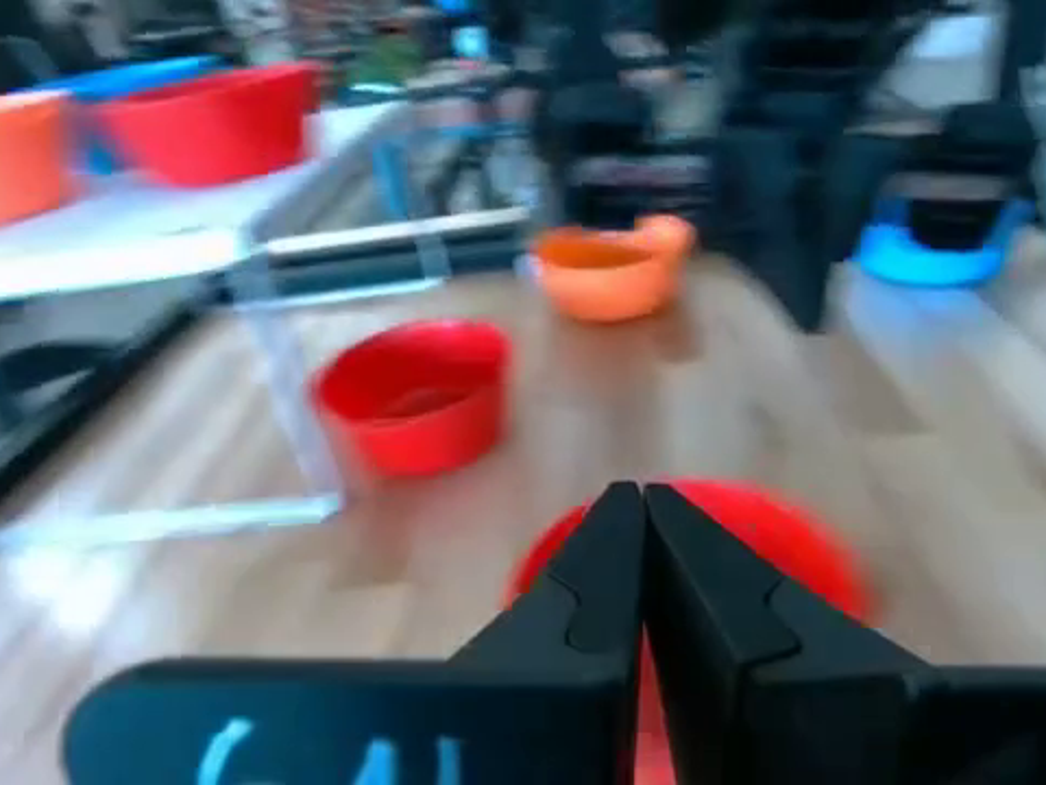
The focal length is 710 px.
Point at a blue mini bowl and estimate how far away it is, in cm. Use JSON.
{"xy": [894, 258], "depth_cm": 50.0}
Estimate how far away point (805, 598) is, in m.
0.07
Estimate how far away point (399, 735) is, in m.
0.04
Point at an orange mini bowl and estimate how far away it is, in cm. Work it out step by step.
Position in the image: (613, 295)
Edge pixels: (539, 274), (678, 274)
Apparent size = 678 - 539 = 139 px
Physical size ≈ 10.0 cm
Distance = focal length · physical size / apparent size = 710 · 10.0 / 139 = 51.1 cm
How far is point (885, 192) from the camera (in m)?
0.27
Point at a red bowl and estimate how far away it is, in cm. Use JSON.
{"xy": [410, 389], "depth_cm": 44.9}
